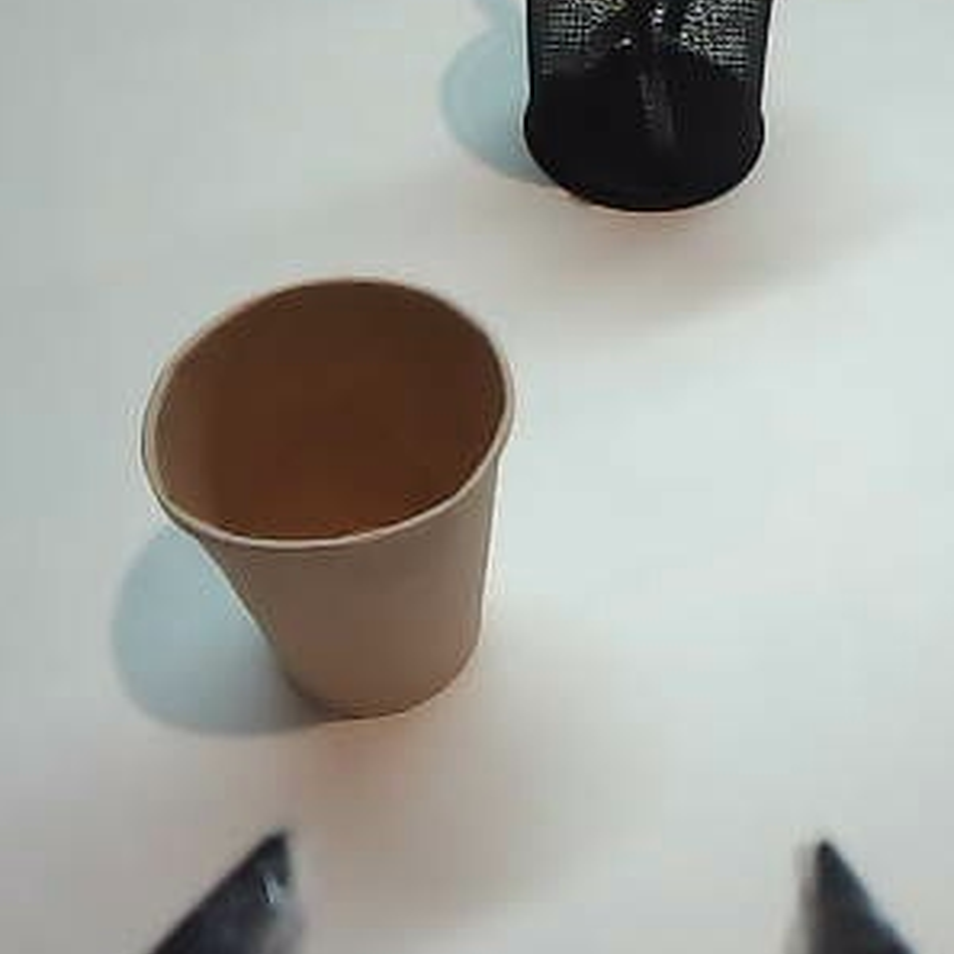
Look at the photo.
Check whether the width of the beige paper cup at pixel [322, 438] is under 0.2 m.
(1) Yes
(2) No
1
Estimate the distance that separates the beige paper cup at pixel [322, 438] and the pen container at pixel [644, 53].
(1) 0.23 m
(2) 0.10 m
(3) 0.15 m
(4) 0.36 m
3
